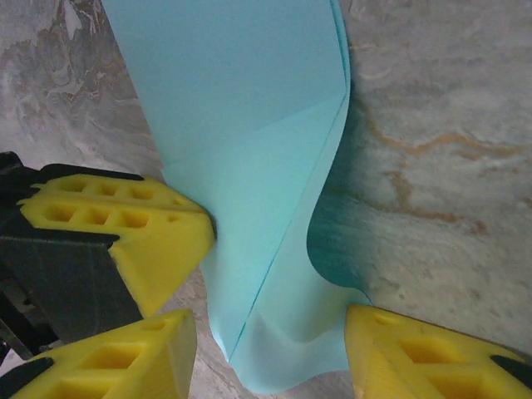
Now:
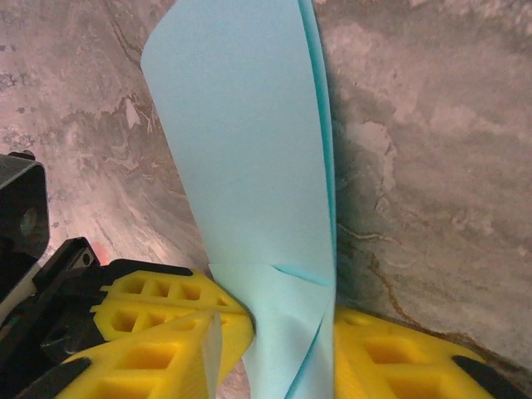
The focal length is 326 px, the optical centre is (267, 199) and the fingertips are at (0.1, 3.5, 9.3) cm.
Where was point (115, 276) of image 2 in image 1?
[49, 177]
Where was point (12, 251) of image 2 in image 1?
out of view
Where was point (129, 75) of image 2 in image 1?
out of view
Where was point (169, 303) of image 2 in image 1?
[115, 201]
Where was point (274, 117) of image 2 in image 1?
out of view
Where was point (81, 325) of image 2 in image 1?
[4, 215]
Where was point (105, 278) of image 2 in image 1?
[36, 178]
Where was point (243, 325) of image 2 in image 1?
[199, 222]
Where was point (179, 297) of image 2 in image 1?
[128, 196]
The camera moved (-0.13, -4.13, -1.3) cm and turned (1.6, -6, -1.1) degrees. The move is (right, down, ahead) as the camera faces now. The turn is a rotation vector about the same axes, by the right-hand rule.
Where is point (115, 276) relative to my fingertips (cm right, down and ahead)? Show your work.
Match in image 1: (49, 177)
Lens distortion: small
With the camera's turn undone = (49, 177) rotated by (-1.6, 6, 1.1) degrees = (96, 184)
Parallax in y = 184 - 276 = -92 px
Pixels from centre = 184 - 199 = -15 px
Depth = (focal length * move down - pixels from centre * move ahead) / parallax = (326 * (-4.13) - (-15) * (-1.3)) / (-92) = (-1346.38 - 19.5) / (-92) = -1365.88 / (-92) = 14.8 cm
Right of the camera = (x - centre x) * depth / focal length = (115 - 267) * 14.8 / 326 = -6.9 cm
Down from the camera = (y - centre y) * depth / focal length = (276 - 199) * 14.8 / 326 = 3.5 cm
Offset = (right, down, depth) - fingertips = (-6.9, 3.5, 14.8) - (0.1, 3.5, 9.3) = (-7.0, 0.0, 5.5) cm
Between the fingers? no
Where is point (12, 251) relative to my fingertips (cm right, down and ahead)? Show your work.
Match in image 1: out of view, so can't triangulate
Depth ~ 11.8 cm
Right of the camera = (x - centre x) * depth / focal length = (12 - 267) * 11.8 / 326 = -9.2 cm
Down from the camera = (y - centre y) * depth / focal length = (251 - 199) * 11.8 / 326 = 1.9 cm
Offset = (right, down, depth) - fingertips = (-9.2, 1.9, 11.8) - (0.1, 3.5, 9.3) = (-9.3, -1.6, 2.5) cm
Between the fingers? no
